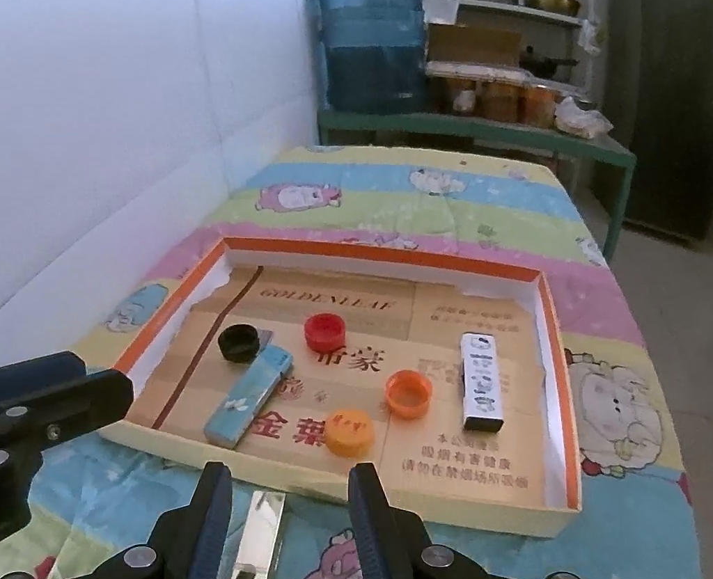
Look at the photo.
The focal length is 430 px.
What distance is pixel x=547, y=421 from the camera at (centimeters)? 25.7 centimetres
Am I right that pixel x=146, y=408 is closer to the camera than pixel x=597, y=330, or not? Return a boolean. true
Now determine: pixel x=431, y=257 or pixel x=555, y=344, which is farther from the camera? pixel x=431, y=257
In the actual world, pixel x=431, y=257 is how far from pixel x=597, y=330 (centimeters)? 16.4 centimetres
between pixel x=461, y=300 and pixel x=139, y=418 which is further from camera pixel x=461, y=300
